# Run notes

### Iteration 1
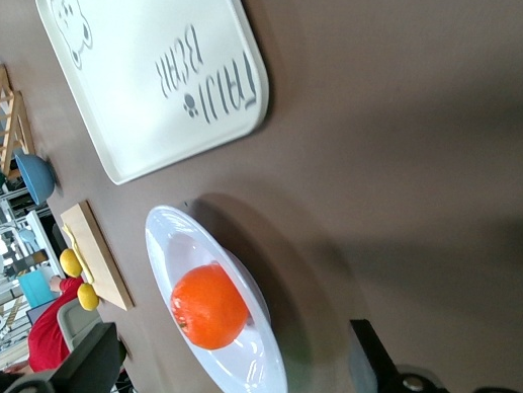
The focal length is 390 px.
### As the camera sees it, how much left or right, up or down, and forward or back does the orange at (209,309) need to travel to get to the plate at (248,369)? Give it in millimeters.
30 mm to the right, 78 mm down and 59 mm forward


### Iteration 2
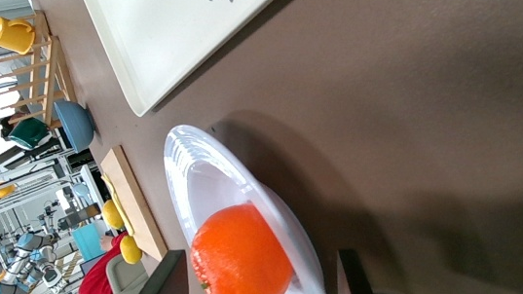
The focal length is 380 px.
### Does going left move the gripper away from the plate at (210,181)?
Nope

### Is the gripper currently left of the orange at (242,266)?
Nope

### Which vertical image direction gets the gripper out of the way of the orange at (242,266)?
Up

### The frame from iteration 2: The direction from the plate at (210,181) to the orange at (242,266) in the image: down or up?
Down

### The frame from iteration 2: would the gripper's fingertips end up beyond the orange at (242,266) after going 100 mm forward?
Yep

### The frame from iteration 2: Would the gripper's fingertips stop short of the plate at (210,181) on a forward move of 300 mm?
Nope

